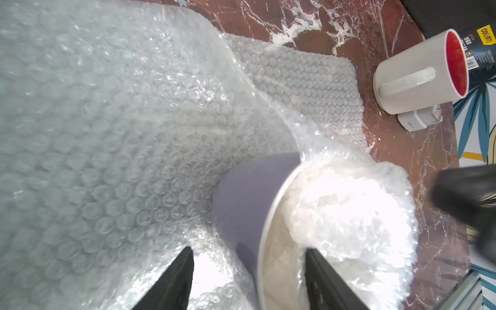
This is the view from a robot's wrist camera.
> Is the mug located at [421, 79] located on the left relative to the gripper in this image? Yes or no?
no
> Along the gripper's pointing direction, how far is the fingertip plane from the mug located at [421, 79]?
Roughly 16.3 cm.
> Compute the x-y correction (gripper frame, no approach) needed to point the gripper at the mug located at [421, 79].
21.1 cm right, then 6.9 cm up.
